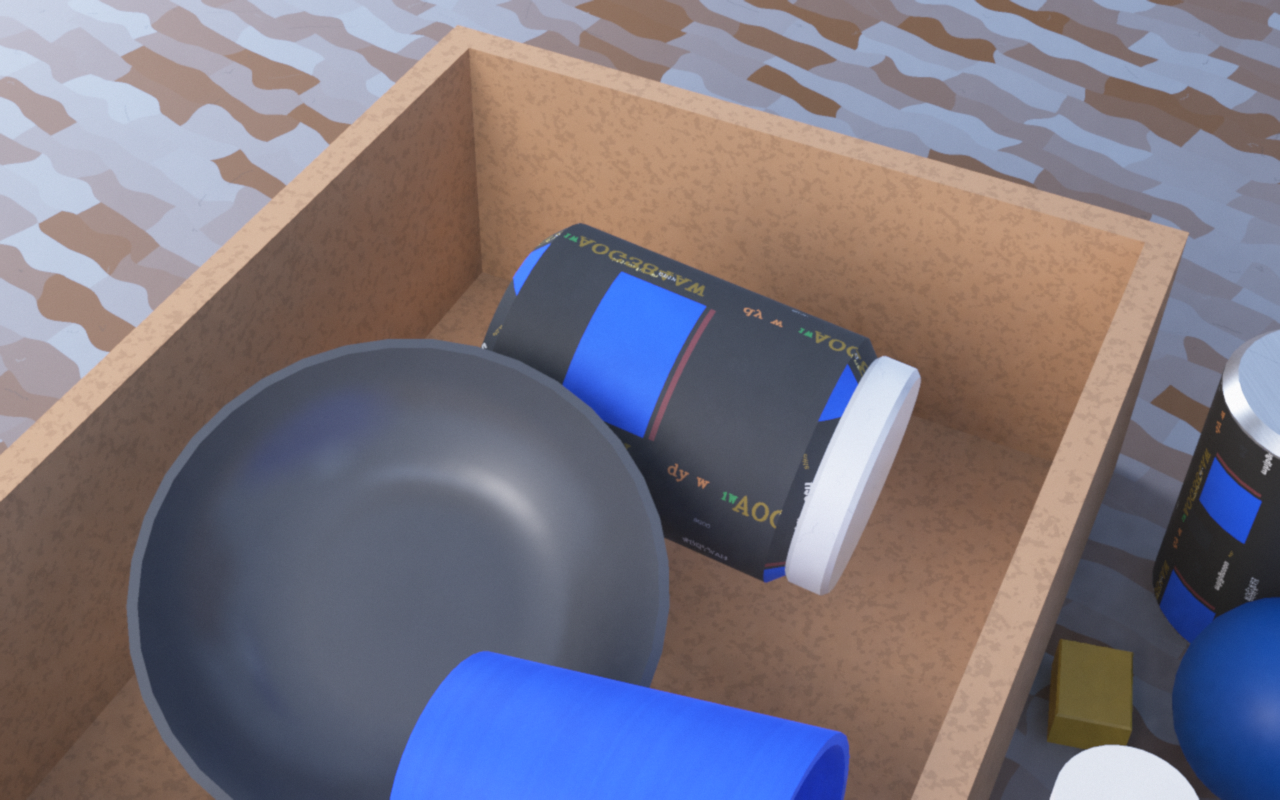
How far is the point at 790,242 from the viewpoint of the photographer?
663 mm

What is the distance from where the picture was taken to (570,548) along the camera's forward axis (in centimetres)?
51.0

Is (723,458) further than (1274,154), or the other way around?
(1274,154)

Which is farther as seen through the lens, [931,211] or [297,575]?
[931,211]

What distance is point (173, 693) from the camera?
47.0 centimetres

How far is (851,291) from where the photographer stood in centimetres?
66.5

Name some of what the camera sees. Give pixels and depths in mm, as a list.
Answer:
- block [1090,696]: 576 mm
- jar [716,400]: 510 mm

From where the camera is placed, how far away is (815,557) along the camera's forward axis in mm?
515

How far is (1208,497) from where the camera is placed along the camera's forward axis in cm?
57.3

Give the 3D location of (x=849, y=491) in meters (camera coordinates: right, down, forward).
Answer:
(0.063, 0.028, 0.503)

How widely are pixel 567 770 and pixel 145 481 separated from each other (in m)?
0.233

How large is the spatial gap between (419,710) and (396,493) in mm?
69

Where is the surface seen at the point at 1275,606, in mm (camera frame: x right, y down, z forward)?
(205, 67, 540)

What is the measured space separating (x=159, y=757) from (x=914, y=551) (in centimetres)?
28.5

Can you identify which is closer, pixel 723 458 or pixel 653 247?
pixel 723 458

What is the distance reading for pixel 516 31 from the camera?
90.5 centimetres

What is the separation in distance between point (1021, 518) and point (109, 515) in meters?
0.340

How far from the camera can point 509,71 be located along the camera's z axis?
0.671m
